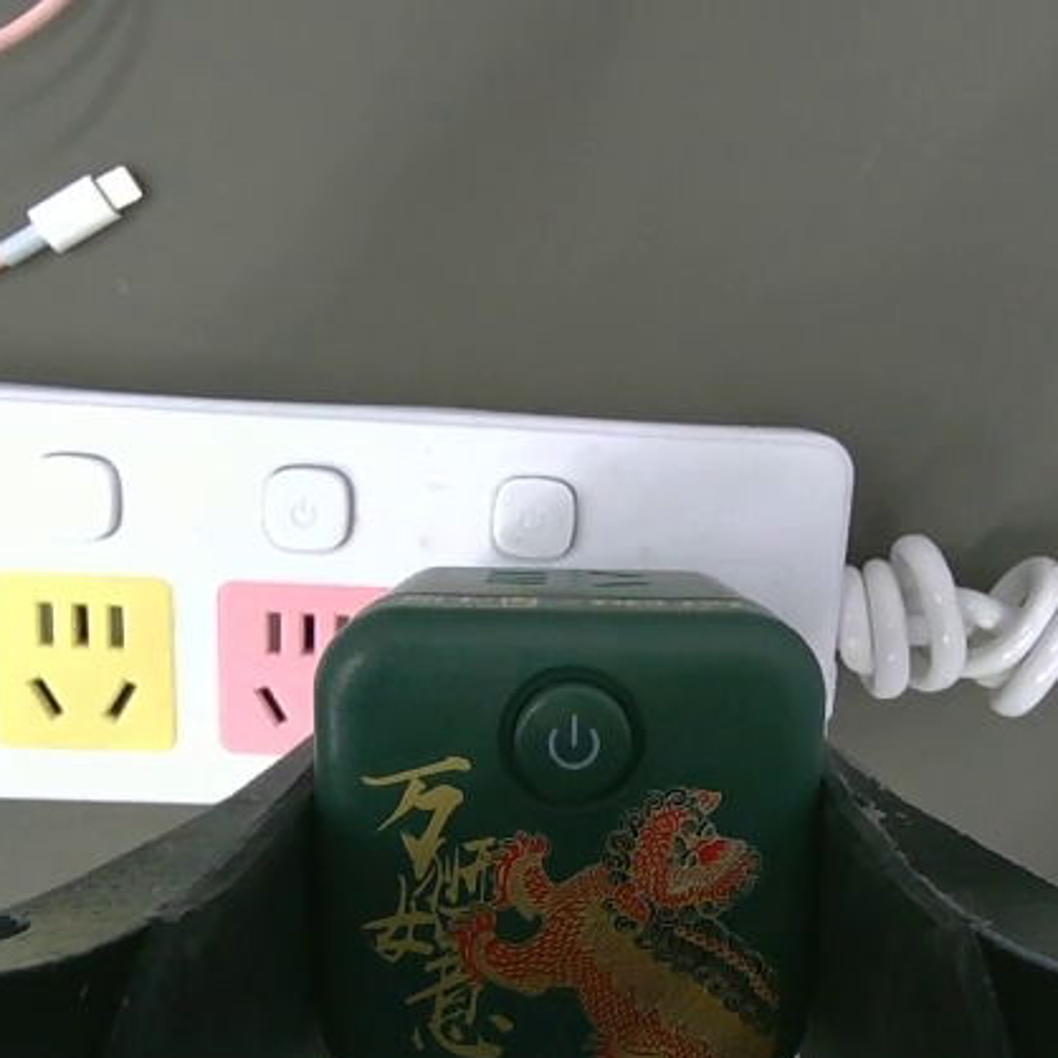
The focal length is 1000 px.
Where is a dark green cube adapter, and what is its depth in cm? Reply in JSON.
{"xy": [573, 758], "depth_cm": 10.8}
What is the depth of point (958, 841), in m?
0.10
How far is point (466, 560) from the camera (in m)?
0.19
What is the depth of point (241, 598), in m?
0.18
